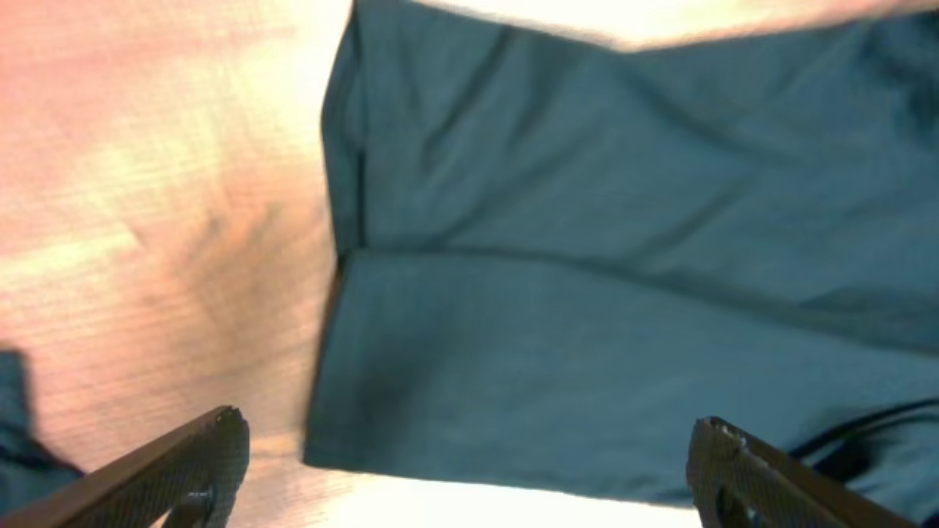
Q1. In the wrist camera image, does the dark cloth at <37, 474> need to be moved right or left to be at the black fabric at <637, 241>?
A) left
B) right
A1. B)

Q2. Is the gripper's fingertip position past the dark cloth at <37, 474> after moving 200 mm forward?
A) Yes
B) No
A2. A)

Q3. To drag the dark cloth at <37, 474> across to the black fabric at <637, 241>, does it go up or down in the image?
A) down
B) up
A3. B)

